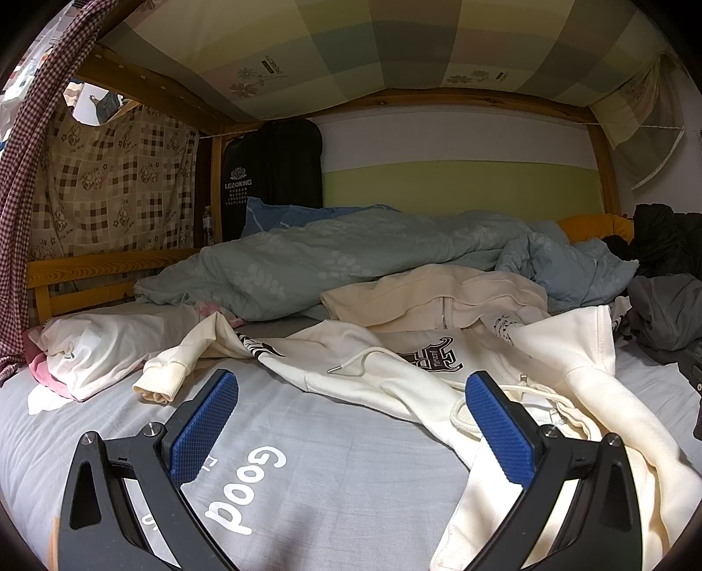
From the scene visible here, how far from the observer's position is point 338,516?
139 mm

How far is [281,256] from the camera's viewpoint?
71.5cm

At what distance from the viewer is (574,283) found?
0.545 metres

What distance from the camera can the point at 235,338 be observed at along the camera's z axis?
41.9 centimetres

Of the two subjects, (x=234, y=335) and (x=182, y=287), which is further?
(x=182, y=287)

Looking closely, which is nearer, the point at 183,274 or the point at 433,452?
the point at 433,452

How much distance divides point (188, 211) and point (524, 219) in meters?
1.479

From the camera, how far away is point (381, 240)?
28.31 inches

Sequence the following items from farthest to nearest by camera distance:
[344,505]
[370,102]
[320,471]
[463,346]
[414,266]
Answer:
[370,102], [414,266], [463,346], [320,471], [344,505]

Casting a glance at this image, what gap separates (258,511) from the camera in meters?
0.137

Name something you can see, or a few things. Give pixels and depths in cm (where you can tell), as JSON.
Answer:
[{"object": "beige zip garment", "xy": [438, 294], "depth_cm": 62.2}, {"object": "grey-green duvet", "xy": [329, 259], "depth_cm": 67.7}, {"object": "grey bed sheet", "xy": [329, 461], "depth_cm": 20.0}, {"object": "cream hoodie", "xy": [395, 373], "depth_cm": 34.1}, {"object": "white garment", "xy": [96, 347]}]

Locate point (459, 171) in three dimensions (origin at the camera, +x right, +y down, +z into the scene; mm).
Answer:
(483, -517, 1006)

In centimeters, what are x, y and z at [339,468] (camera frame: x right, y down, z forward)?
(-0.7, 14.9, 19.0)

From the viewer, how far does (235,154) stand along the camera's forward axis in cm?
109.1

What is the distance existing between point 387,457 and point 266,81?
1.080 metres

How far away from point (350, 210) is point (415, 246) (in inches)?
18.52

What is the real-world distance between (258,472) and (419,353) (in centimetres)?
32.1

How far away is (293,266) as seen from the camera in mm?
683
